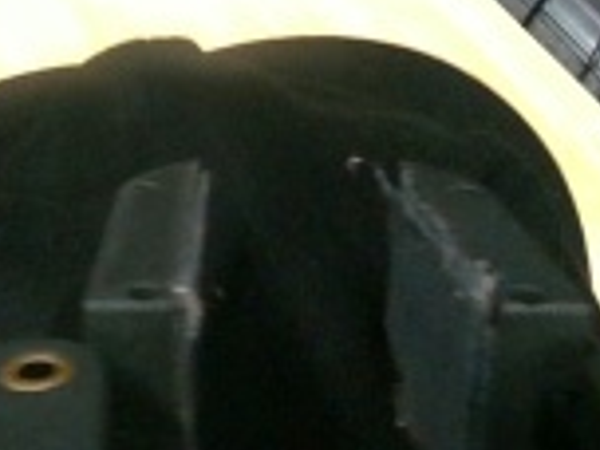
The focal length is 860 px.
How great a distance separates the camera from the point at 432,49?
0.48 metres

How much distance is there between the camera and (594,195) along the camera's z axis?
17.92 inches

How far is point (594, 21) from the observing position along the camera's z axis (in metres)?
1.39

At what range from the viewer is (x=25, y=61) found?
17.01 inches

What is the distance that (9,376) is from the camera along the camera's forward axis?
0.07 m
